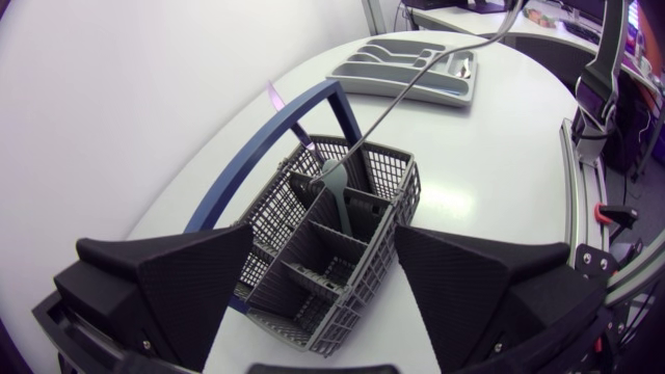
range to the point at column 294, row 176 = 295 mm
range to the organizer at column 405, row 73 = 515 mm
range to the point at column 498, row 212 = 266 mm
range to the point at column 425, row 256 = 76 mm
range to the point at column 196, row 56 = 579 mm
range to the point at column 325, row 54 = 857 mm
